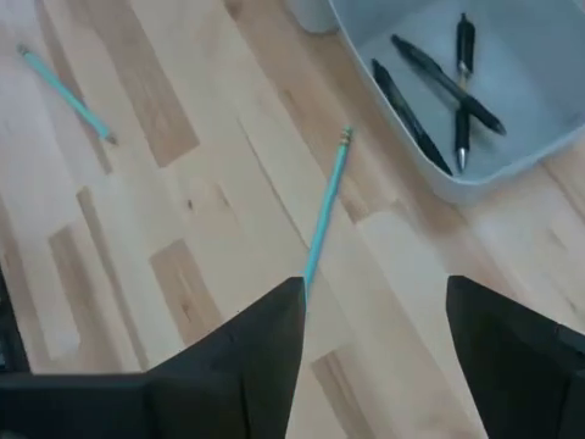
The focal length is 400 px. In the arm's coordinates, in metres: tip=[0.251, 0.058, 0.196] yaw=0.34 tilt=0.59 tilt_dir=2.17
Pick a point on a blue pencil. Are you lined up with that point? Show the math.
Blue pencil: pixel (332, 189)
Where the gripper would land: (396, 300)
Gap right in the picture ≈ -0.053 m
Gap up in the picture ≈ 0.093 m
Picture right, in the arm's axes = (cos(yaw), sin(yaw)) = (cos(0.34), sin(0.34)) = (0.943, 0.333)
Picture up, in the arm's axes = (-sin(yaw), cos(yaw)) = (-0.333, 0.943)
Move = gap right × picture right + gap up × picture up = -0.053 × (0.943, 0.333) + 0.093 × (-0.333, 0.943) = (-0.081, 0.070) m
Goal = tip + move = (0.251, 0.058) + (-0.081, 0.070) = (0.170, 0.128) m
Length of the move = √((-0.081)² + 0.070²) = 0.107 m
Lined up (within 0.02 m)? 0.107 ≥ 0.02, so no
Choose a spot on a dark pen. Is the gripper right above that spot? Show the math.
Dark pen: pixel (413, 54)
Where the gripper would land: (396, 300)
Gap right in the picture ≈ 0.021 m
Gap up in the picture ≈ 0.211 m
Picture right, in the arm's axes = (cos(yaw), sin(yaw)) = (cos(0.34), sin(0.34)) = (0.943, 0.333)
Picture up, in the arm's axes = (-sin(yaw), cos(yaw)) = (-0.333, 0.943)
Move = gap right × picture right + gap up × picture up = 0.021 × (0.943, 0.333) + 0.211 × (-0.333, 0.943) = (-0.050, 0.206) m
Goal = tip + move = (0.251, 0.058) + (-0.050, 0.206) = (0.201, 0.264) m
Length of the move = √((-0.050)² + 0.206²) = 0.212 m
Lined up (within 0.02 m)? 0.212 ≥ 0.02, so no
